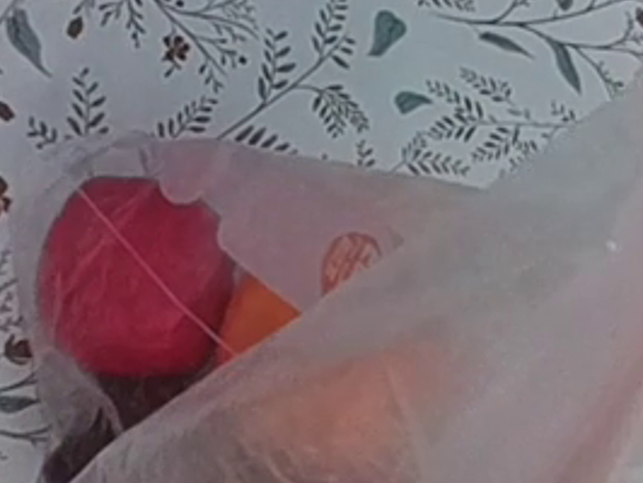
Operator: Is the spot at x=35, y=329 in front of the spot at x=155, y=382, as seen from the camera?
A: Yes B: No
Robot: B
Operator: In this image, which is closer: the spot at x=414, y=51 or the spot at x=39, y=319?
A: the spot at x=414, y=51 B: the spot at x=39, y=319
Robot: B
Operator: Checking: how far is the spot at x=146, y=129 from my camera right now?
A: 35.4 cm B: 50.0 cm
Robot: A
Operator: Depth estimate for the spot at x=448, y=100, please.
A: 79.1 cm B: 12.8 cm C: 43.2 cm D: 23.5 cm
Robot: C
Operator: I'd like the distance from the camera to the spot at x=462, y=126.
A: 20.0 cm B: 43.2 cm C: 9.3 cm
Robot: B
